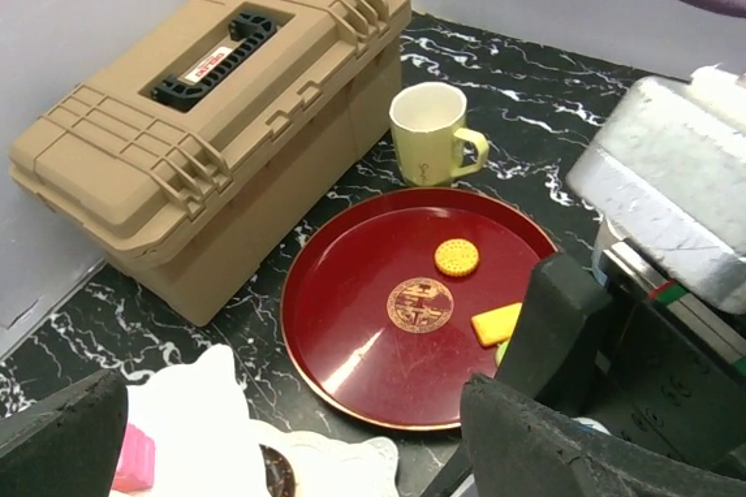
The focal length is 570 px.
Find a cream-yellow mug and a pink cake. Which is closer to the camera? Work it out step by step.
Cream-yellow mug: at (431, 137), depth: about 60.4 cm
Pink cake: at (133, 479), depth: about 29.0 cm
Compare the depths: 29.0 < 60.4
Closer: pink cake
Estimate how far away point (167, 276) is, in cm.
56.6
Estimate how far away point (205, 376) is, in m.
0.321
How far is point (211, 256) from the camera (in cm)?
60.3
